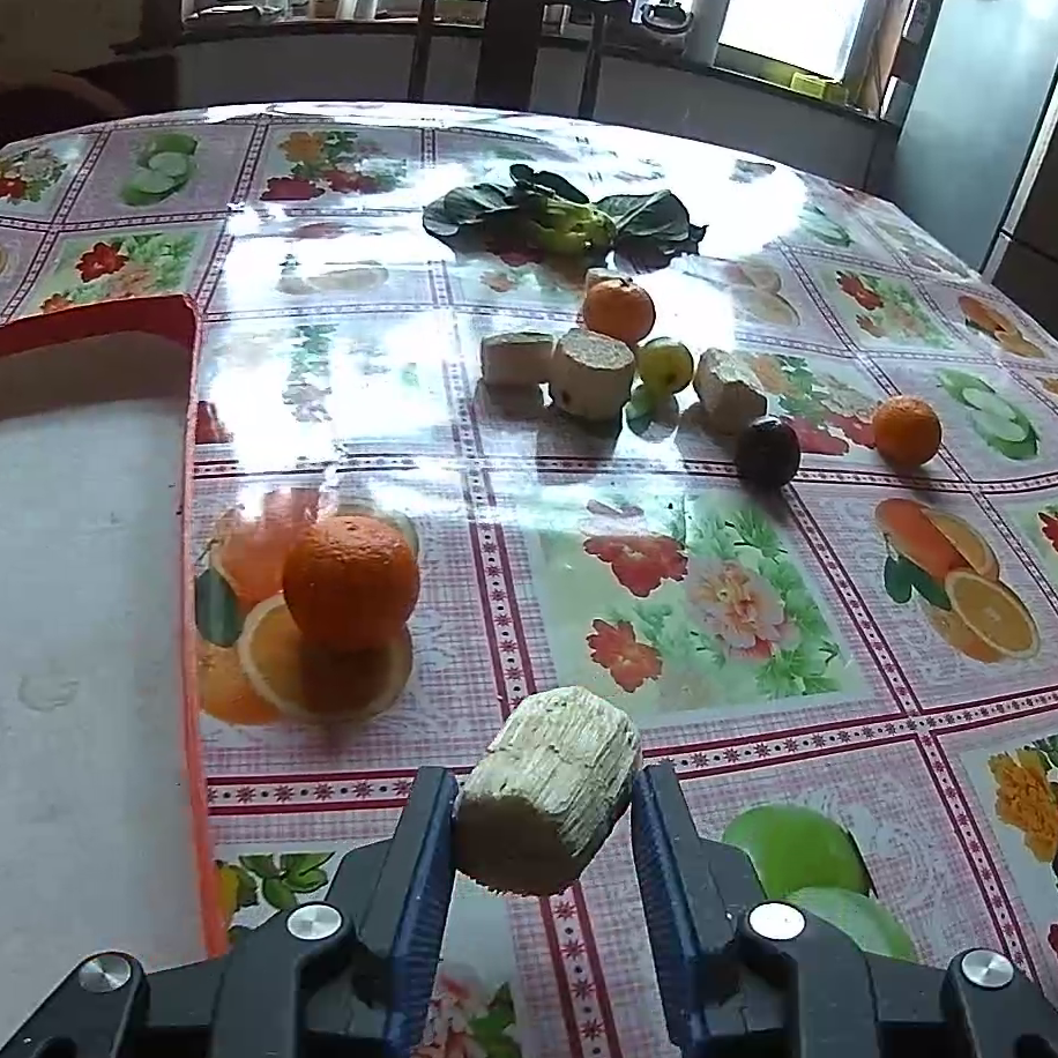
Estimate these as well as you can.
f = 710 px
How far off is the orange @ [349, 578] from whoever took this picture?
Approximately 17.0 cm.
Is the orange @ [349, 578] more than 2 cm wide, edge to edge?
Yes.
